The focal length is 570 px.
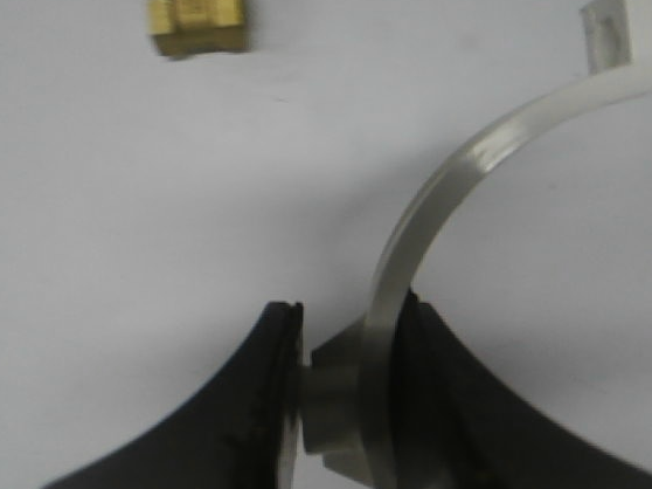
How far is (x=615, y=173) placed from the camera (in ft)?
0.745

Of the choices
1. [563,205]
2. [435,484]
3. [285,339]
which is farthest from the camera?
[563,205]

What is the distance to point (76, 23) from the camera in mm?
229

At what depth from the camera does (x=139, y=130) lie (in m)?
0.229

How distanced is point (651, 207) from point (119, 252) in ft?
0.696

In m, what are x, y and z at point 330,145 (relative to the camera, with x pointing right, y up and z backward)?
(0.002, 0.040, -0.229)

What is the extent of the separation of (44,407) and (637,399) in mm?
229

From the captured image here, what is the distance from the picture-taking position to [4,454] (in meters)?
0.230

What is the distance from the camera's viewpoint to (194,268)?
0.229 metres

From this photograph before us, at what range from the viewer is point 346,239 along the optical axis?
0.229 metres

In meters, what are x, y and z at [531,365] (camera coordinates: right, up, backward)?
(0.081, -0.047, -0.227)

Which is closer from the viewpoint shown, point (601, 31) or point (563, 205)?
point (601, 31)

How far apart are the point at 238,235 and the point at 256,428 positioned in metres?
0.159

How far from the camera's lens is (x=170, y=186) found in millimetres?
229

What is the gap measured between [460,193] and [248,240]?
12.9 centimetres

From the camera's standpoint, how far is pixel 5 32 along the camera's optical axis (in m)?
0.229

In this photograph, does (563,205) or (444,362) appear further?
(563,205)

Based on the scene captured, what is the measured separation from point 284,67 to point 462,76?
0.237 ft

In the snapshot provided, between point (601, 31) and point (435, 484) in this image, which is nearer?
point (435, 484)

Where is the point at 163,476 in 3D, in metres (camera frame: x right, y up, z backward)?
(-0.017, -0.024, -0.062)

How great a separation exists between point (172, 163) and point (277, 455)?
16.5 cm

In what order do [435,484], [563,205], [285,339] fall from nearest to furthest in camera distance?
[435,484] < [285,339] < [563,205]

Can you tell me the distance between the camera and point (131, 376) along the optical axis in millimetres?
229
